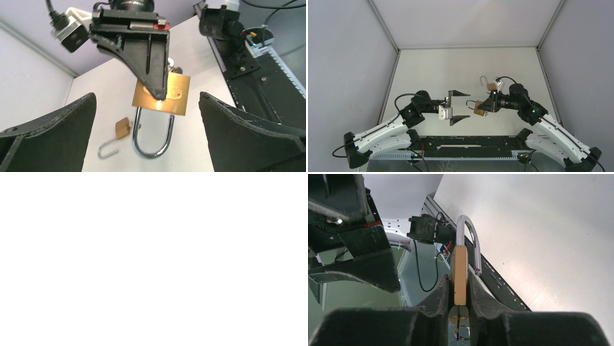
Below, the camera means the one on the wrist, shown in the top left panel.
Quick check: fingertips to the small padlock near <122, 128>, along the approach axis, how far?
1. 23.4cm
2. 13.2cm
2
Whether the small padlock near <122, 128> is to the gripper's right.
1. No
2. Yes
1
